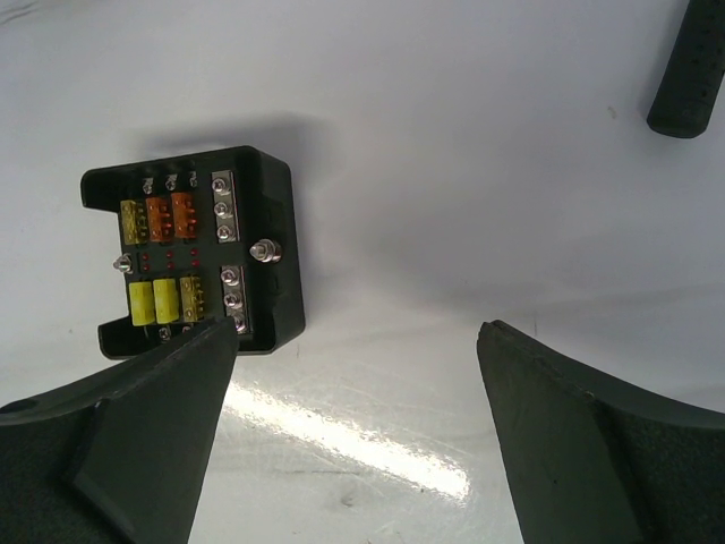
Seen from the camera, which is farther off, point column 1, row 342 or point column 180, row 204?
Looks like point column 1, row 342.
Which would the camera see as farther away: point column 512, row 520 or point column 16, row 194?
I think point column 16, row 194.
the depth at point column 79, row 477?
6.7 cm or so.
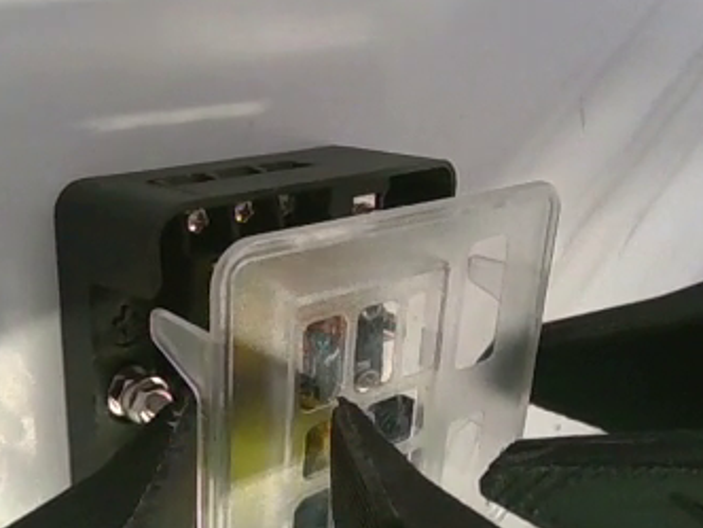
Seen from the camera, which is farther off, point column 621, row 526 or point column 320, row 155?
Looks like point column 320, row 155.
Which would the camera see as farther away: point column 350, row 28 or point column 5, row 321?
I think point column 350, row 28.
the depth at point column 517, row 41?
26.9 cm or so.
